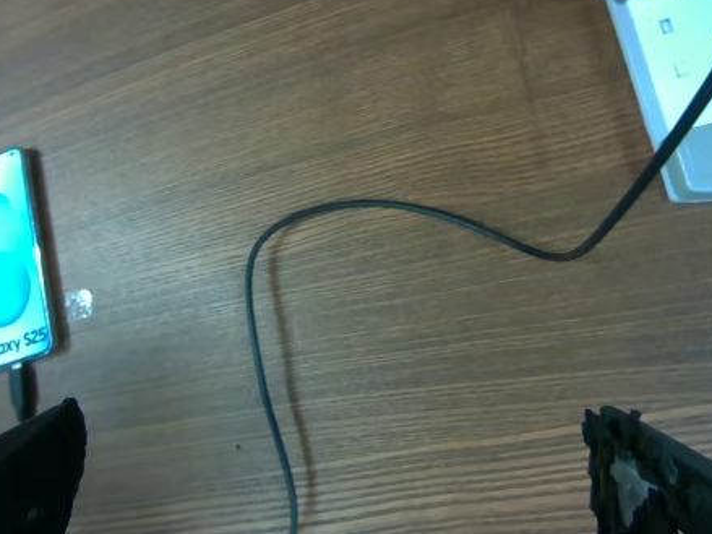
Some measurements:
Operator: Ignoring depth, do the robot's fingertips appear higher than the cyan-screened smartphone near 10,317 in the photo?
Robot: no
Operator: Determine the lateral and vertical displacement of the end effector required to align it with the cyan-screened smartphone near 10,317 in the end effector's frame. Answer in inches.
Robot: 9 inches to the left and 5 inches down
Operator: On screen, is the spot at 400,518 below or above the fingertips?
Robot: below
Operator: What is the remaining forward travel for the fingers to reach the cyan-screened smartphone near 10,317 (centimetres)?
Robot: 22 centimetres
